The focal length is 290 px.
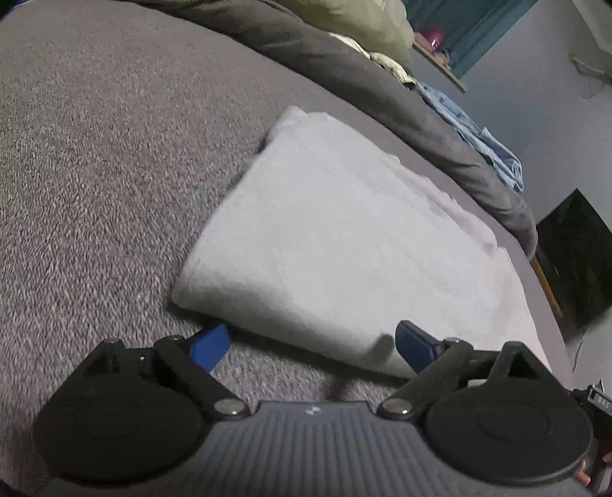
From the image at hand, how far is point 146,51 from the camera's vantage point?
0.292 m

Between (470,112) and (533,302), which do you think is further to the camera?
(470,112)

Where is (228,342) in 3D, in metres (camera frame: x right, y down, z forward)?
(-0.040, 0.042, 0.129)

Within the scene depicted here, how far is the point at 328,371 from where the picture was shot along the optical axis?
6.70 inches

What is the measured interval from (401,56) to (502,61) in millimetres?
1832

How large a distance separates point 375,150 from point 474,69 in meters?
2.392

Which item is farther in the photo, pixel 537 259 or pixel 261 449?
pixel 537 259

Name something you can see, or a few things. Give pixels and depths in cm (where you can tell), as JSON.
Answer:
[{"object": "white garment", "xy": [344, 237]}, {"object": "grey bed", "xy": [95, 172], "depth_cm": 15.4}, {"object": "blue cloth", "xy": [485, 145], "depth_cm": 93.9}]

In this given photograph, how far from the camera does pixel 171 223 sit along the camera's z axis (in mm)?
172

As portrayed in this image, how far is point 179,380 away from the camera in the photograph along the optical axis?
0.070 m

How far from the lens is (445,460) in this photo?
0.040 metres

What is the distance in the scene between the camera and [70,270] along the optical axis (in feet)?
0.371

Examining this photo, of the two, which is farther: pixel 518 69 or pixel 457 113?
pixel 518 69

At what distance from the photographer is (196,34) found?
0.425 meters

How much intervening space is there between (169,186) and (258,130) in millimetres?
155

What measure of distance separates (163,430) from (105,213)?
0.505ft

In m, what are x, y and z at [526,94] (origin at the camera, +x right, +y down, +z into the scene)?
(2.001, -1.487, 1.735)

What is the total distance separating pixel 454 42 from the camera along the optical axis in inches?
73.68
